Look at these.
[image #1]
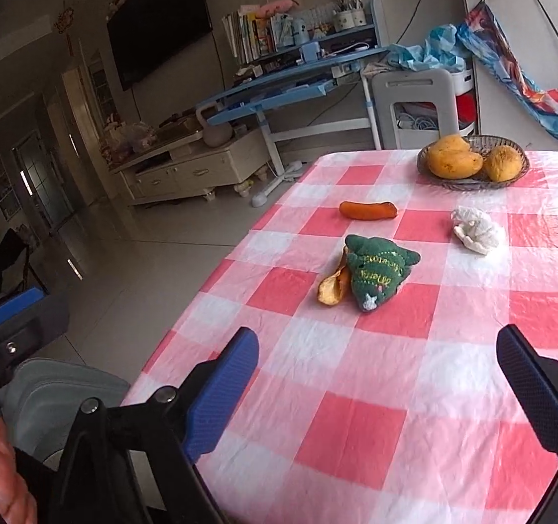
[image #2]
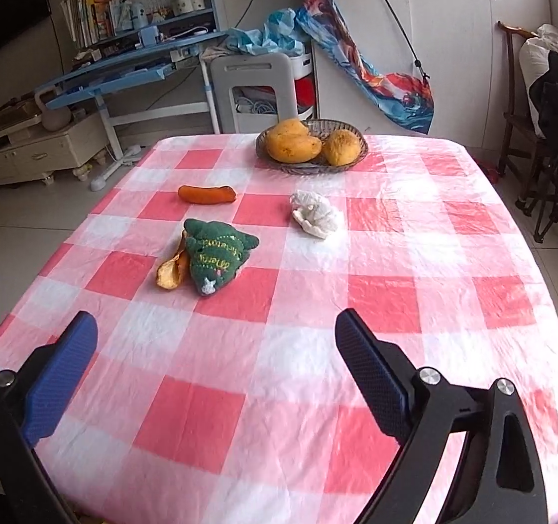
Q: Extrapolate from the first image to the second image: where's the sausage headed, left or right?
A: Left
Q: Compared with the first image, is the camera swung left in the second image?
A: No
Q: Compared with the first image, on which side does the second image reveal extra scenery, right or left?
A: Right
